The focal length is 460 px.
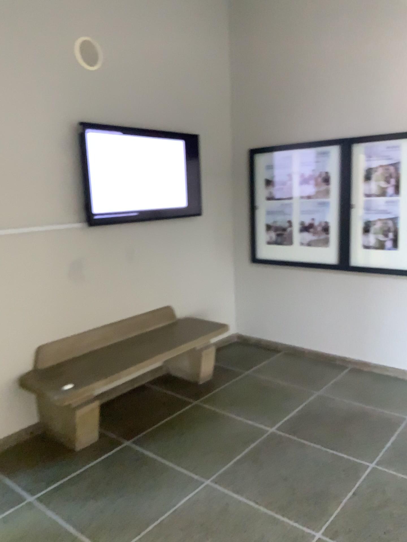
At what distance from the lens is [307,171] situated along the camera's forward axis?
4.12 m

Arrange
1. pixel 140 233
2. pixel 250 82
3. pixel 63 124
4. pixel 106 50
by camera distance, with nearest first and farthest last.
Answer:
1. pixel 63 124
2. pixel 106 50
3. pixel 140 233
4. pixel 250 82

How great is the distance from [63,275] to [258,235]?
6.57 ft

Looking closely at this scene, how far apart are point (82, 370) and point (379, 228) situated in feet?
8.56

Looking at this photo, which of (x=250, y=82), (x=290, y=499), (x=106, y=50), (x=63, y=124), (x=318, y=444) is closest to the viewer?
(x=290, y=499)

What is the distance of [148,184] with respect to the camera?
375 cm

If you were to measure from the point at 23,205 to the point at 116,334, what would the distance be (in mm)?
1244

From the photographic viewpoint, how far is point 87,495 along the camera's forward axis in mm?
2486

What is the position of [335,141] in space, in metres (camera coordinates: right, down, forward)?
(1.13, -1.05, 3.89)

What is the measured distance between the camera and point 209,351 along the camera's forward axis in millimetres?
3838

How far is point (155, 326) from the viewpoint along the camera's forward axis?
389cm

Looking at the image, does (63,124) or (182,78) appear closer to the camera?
(63,124)

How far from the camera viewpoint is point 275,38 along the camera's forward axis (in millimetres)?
4137

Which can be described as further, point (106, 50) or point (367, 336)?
point (367, 336)

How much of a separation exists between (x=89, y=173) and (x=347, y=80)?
224cm

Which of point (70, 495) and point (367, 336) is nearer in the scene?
point (70, 495)

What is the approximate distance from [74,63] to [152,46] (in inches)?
32.3

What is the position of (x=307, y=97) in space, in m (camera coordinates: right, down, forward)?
(0.92, -1.47, 4.00)

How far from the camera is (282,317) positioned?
4.54 metres

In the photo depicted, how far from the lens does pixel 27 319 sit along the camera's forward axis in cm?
308

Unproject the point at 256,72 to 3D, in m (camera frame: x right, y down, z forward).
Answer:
(0.51, -1.82, 4.30)

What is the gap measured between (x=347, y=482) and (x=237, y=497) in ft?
2.03

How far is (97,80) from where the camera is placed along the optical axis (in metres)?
3.36
